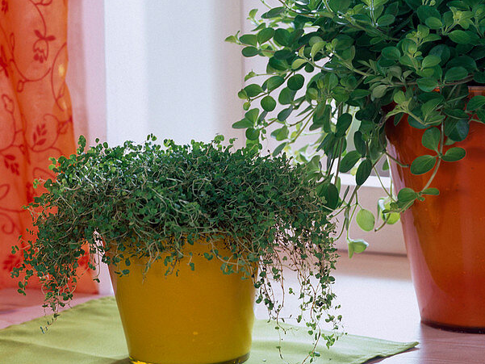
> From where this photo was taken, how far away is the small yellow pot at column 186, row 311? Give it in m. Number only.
1.44
